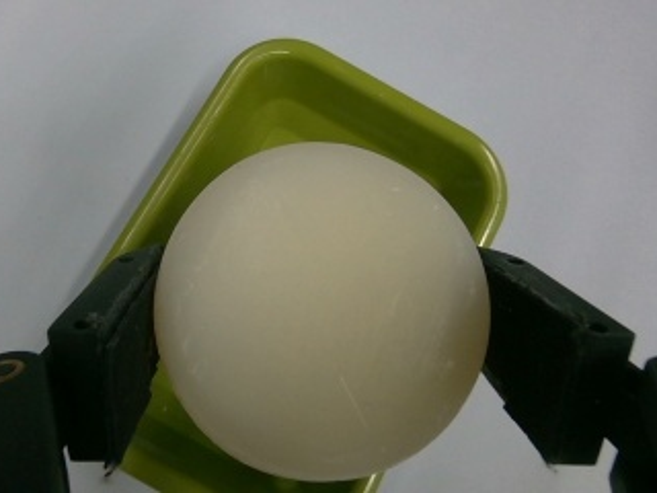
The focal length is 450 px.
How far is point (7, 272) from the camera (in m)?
0.150
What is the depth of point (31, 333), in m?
0.148
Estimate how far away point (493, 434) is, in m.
0.158
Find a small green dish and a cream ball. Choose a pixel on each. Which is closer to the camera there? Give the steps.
Small green dish: pixel (292, 95), depth ≈ 14.9 cm
Cream ball: pixel (321, 302), depth ≈ 7.6 cm
Depths: 7.6 < 14.9
Closer: cream ball
